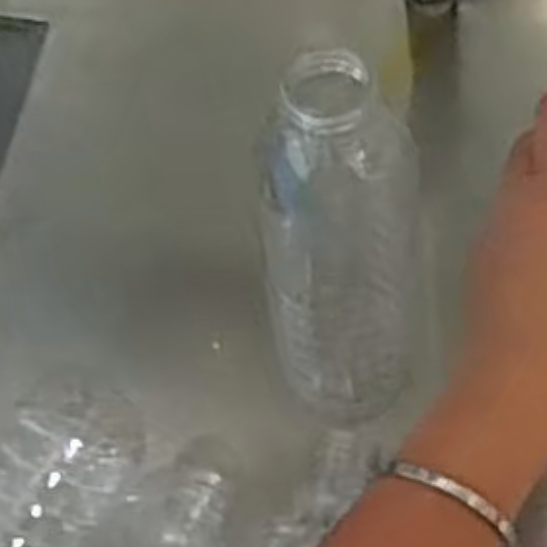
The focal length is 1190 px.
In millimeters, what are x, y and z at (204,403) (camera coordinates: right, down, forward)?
(-32, 61, 563)

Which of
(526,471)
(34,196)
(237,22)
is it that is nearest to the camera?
(526,471)

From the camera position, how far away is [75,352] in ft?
1.88

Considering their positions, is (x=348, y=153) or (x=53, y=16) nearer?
(x=348, y=153)

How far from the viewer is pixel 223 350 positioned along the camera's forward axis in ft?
1.84

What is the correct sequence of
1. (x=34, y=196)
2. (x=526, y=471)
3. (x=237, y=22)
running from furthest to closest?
(x=237, y=22) → (x=34, y=196) → (x=526, y=471)

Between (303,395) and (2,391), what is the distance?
5.40 inches

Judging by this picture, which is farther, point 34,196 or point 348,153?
point 34,196

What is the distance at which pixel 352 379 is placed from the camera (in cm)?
54.4

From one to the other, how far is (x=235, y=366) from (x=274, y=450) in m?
0.04

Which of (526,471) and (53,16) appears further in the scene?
(53,16)

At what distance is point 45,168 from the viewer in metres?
0.65

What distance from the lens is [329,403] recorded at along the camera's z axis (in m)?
0.55

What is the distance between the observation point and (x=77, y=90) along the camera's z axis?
671mm

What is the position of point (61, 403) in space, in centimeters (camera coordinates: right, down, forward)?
(-9.6, 6.0, 55.4)

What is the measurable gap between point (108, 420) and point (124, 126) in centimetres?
20.1

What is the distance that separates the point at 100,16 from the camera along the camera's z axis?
2.254 feet

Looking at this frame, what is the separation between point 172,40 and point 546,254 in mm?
345

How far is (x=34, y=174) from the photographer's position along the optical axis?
0.64 meters

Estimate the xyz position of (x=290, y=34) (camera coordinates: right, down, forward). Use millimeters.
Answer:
(11, -143, 731)

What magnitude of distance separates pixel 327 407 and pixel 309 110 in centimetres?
19.8

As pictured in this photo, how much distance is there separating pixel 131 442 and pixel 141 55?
24.9cm

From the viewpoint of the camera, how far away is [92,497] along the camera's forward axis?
530 millimetres
